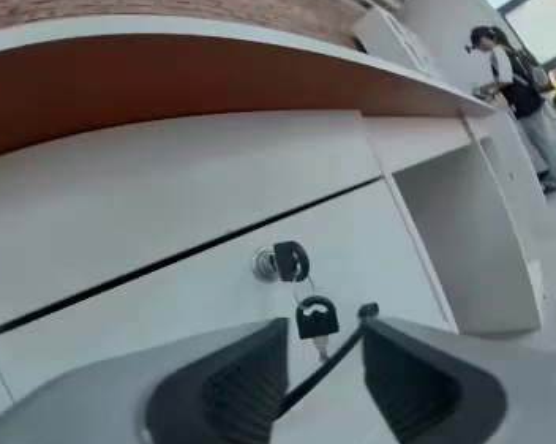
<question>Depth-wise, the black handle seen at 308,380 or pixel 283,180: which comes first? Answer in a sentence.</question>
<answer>The closer one is the black handle seen at 308,380.</answer>
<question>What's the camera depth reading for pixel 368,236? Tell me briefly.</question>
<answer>18.6 centimetres, roughly.</answer>
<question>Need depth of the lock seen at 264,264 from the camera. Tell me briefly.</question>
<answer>About 13.5 centimetres.</answer>
